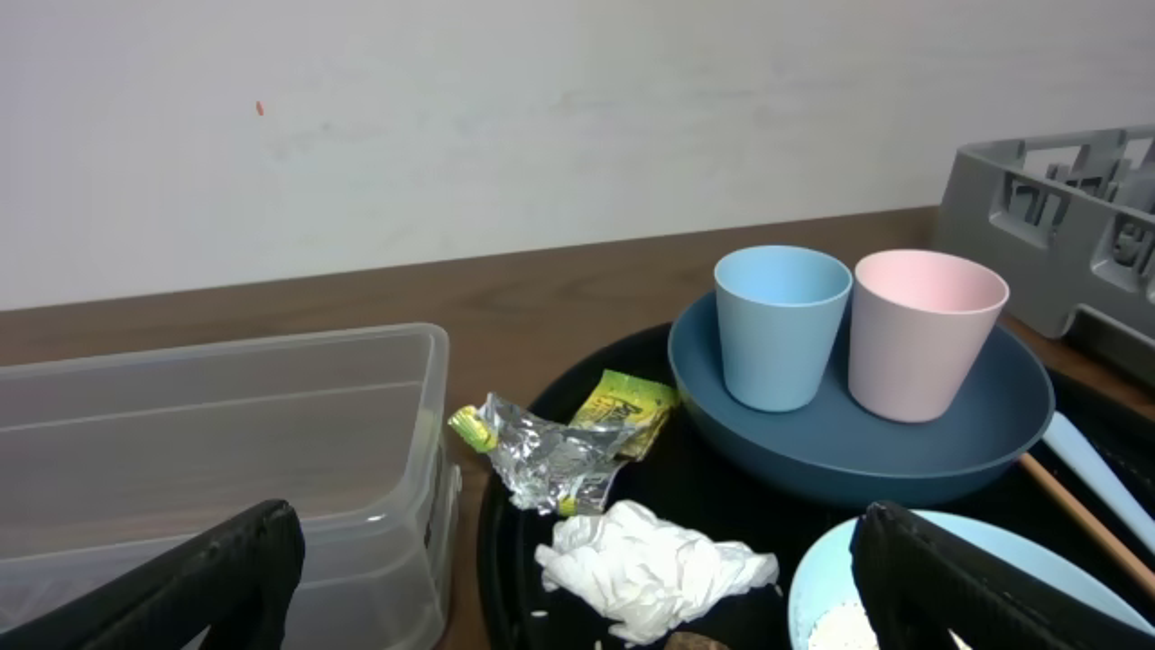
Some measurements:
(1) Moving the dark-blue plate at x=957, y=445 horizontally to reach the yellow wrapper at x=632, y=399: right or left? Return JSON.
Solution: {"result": "left"}
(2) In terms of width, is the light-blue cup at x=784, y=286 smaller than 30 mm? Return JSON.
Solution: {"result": false}
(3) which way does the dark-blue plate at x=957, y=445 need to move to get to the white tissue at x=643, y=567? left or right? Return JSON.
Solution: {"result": "left"}
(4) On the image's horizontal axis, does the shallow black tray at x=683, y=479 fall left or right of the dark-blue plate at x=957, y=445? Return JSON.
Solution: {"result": "left"}
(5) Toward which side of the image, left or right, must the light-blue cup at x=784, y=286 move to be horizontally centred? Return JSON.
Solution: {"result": "left"}
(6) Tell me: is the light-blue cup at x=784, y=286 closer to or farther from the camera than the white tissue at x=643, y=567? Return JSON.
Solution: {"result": "farther"}
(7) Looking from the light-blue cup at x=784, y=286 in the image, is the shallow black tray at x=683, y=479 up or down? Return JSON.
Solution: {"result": "down"}
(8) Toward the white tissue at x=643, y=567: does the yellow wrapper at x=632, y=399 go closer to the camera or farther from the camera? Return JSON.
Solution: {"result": "closer"}
